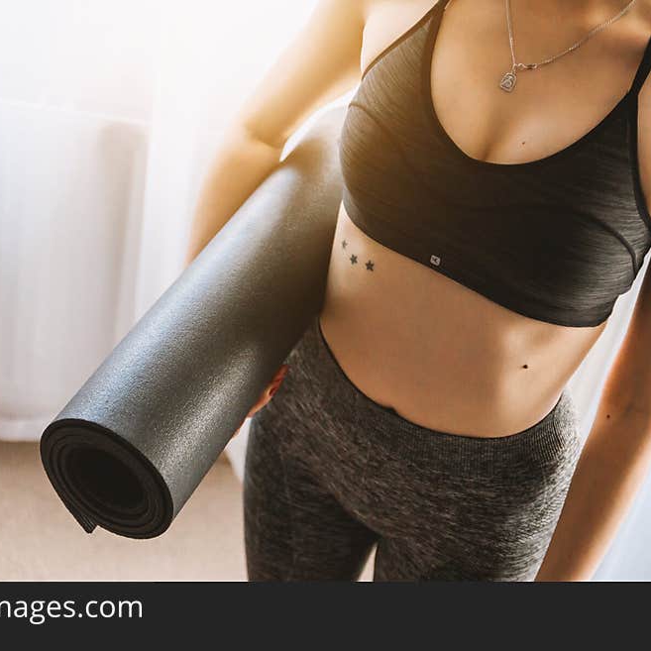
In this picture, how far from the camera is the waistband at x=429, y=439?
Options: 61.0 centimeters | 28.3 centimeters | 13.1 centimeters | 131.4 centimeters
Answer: 131.4 centimeters
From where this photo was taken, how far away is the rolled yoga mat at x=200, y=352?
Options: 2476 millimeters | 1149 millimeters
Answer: 1149 millimeters
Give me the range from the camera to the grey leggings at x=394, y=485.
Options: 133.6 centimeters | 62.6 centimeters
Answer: 133.6 centimeters
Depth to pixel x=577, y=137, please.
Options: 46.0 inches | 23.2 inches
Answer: 46.0 inches
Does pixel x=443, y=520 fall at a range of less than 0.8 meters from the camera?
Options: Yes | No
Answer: No
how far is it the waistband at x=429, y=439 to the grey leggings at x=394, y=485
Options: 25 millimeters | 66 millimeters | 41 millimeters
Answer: 66 millimeters
